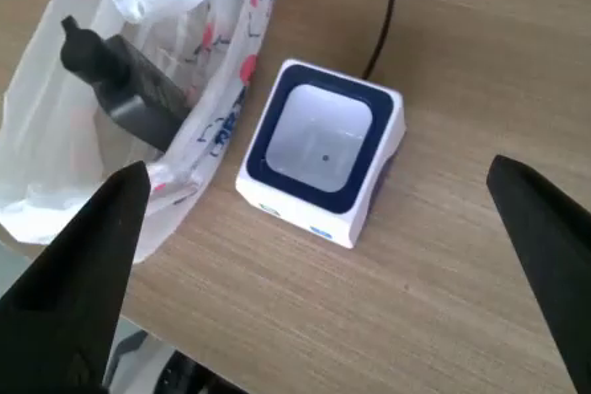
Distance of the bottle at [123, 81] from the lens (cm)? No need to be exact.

approximately 31 centimetres

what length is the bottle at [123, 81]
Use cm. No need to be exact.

approximately 11 centimetres

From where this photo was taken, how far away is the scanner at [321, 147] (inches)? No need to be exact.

approximately 12 inches

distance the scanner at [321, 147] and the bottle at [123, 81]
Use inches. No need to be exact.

approximately 6 inches

